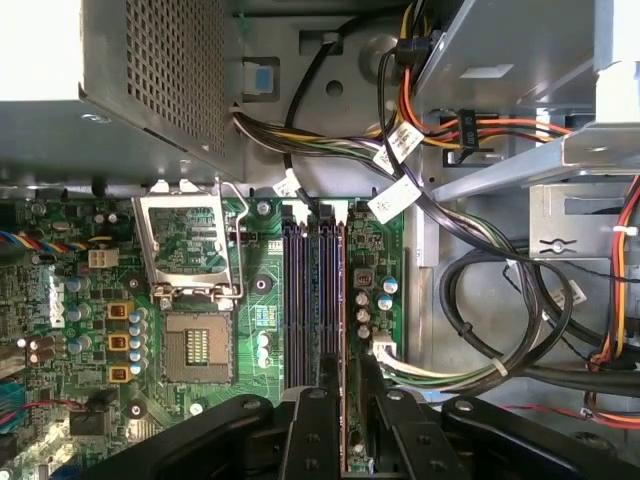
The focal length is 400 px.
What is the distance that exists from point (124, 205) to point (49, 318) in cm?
8.2

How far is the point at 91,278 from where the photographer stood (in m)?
0.230

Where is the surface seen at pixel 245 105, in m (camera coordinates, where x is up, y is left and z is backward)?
(0.082, 0.044, -0.233)

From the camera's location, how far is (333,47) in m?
0.230

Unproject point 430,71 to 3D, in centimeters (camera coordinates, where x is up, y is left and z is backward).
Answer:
(7.2, -4.6, -16.4)

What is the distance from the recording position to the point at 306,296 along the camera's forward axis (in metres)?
0.221

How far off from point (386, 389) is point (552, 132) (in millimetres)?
169

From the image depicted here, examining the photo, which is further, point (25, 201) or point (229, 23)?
point (25, 201)

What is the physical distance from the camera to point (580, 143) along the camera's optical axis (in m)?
0.088

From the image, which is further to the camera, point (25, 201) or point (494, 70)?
point (25, 201)

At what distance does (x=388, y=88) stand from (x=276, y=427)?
0.637 ft

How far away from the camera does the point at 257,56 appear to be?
0.764ft

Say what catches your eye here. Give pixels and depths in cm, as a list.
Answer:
- ram (343, 301): 21.2 cm
- green motherboard (91, 301): 23.1 cm
- power supply (151, 60): 11.6 cm
- open CPU socket (201, 345): 22.9 cm

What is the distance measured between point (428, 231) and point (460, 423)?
14.2cm

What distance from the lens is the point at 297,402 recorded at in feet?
0.366

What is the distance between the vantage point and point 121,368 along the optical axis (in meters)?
0.223

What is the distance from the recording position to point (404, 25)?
0.193 meters

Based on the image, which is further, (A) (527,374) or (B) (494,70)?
(A) (527,374)
